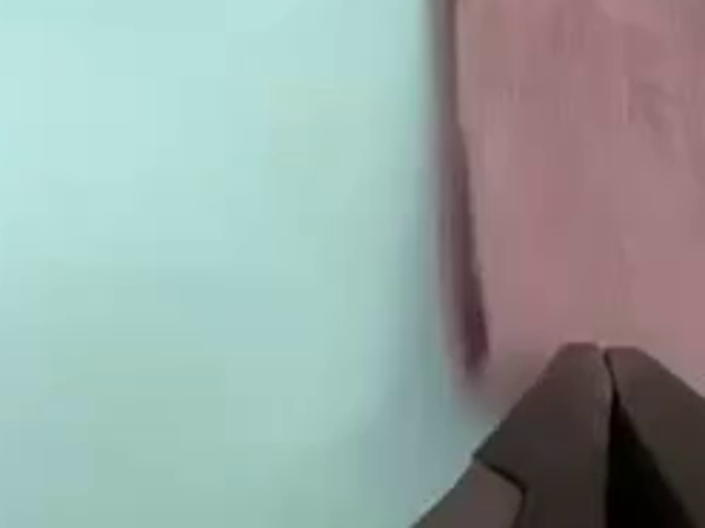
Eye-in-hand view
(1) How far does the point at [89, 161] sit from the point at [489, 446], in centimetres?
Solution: roughly 11.9 cm
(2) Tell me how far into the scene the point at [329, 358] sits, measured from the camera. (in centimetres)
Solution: Approximately 16.5 cm.
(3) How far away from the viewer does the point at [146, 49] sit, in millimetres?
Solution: It's roughly 182 mm from the lens.
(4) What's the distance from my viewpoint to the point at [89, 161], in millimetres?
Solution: Its depth is about 174 mm.
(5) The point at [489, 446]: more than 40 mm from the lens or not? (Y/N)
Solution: Y
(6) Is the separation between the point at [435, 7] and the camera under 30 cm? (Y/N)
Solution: Y
